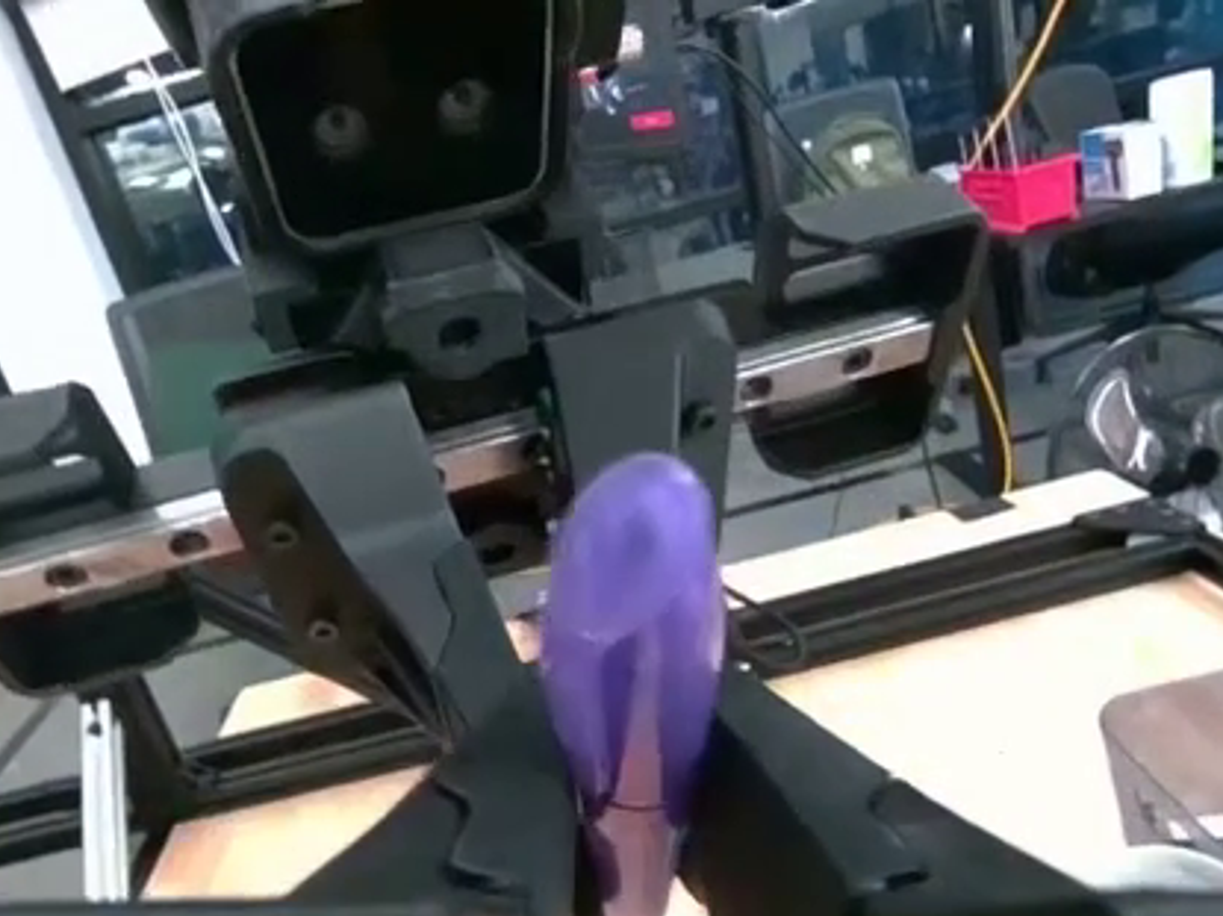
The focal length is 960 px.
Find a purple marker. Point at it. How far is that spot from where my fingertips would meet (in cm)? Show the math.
Where the fingertips would meet: at (634, 693), depth ~ 10.9 cm
Purple marker: at (635, 599), depth ~ 7.7 cm
Ahead = object depth - fingertip depth = 7.7 - 10.9 = -3.2 cm
Right of the fingertips ~ -0.3 cm
Down from the fingertips ~ -1.3 cm
Distance = sqrt(ahead**2 + right**2 + down**2) = sqrt((-3.2)**2 + (-0.3)**2 + (-1.3)**2) = 3.5 cm
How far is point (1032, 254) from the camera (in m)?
3.205
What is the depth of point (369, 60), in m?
0.133
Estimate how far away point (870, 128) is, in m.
3.224
